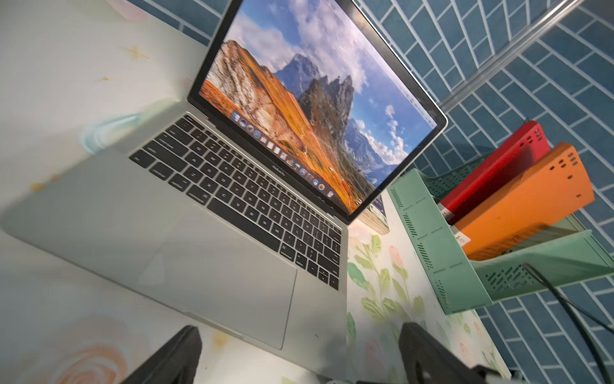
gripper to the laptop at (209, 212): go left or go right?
Left.
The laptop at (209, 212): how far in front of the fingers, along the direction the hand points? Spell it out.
Six inches.
